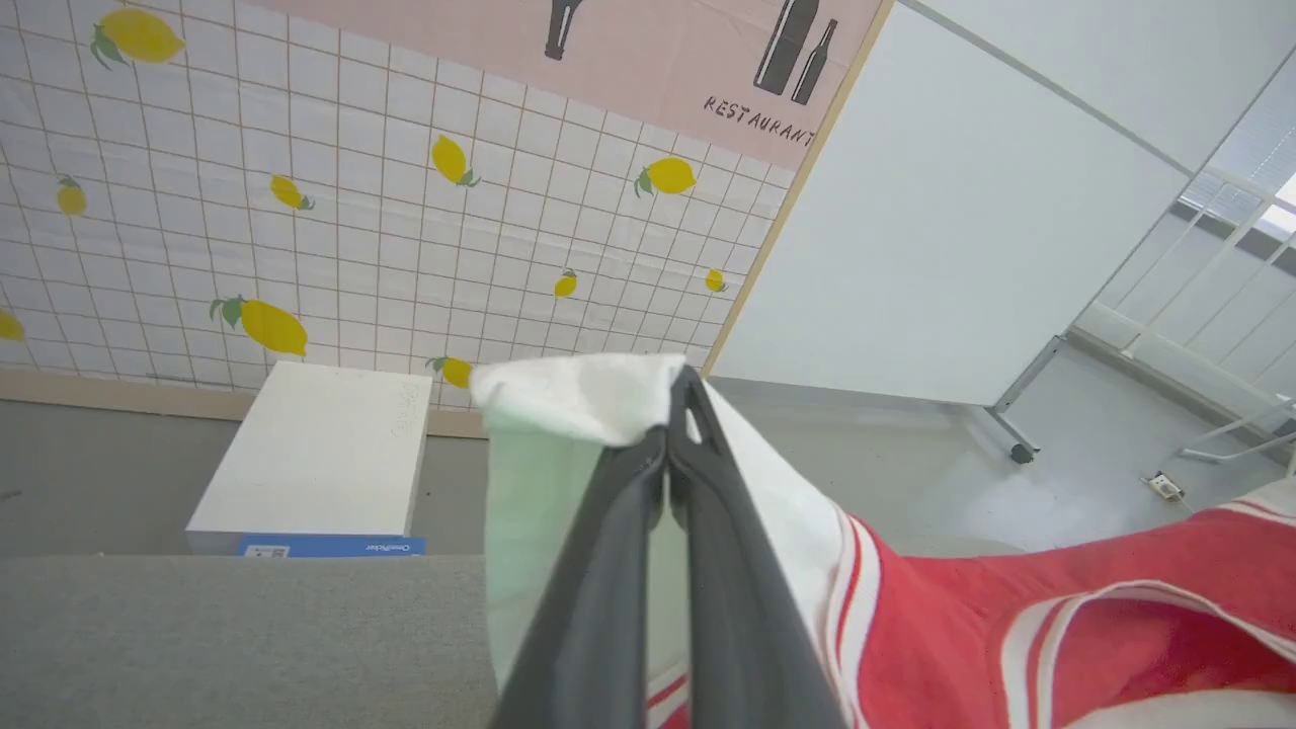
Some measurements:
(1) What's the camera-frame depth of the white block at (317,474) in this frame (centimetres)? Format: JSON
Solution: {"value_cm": 62}
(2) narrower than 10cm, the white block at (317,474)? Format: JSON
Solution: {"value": false}
